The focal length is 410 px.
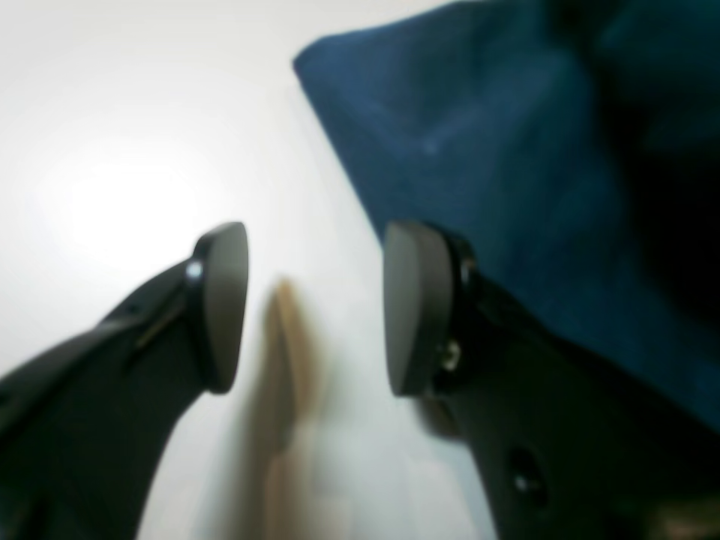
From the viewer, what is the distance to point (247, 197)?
5.22 inches

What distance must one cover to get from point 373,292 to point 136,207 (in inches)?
3.24

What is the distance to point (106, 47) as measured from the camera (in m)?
0.140

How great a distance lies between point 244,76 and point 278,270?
0.237 feet

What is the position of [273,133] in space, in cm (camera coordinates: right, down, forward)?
(-3.0, -4.7, 13.9)

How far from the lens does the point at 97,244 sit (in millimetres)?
123

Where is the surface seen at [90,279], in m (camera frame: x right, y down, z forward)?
(-0.085, 0.003, 0.121)

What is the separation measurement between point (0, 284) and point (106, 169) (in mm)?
49

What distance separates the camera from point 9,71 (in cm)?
13.4

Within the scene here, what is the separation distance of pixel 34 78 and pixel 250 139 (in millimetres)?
82

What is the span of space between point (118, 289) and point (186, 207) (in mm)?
34

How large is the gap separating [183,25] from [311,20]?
1.87 inches

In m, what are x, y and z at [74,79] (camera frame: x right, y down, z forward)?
(-0.102, -0.068, 0.136)

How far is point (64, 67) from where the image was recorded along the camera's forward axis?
13.7 centimetres

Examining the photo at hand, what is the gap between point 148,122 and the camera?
13.5 centimetres

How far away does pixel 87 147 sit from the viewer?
0.427 ft

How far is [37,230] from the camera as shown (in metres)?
0.122

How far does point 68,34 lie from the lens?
5.51 inches
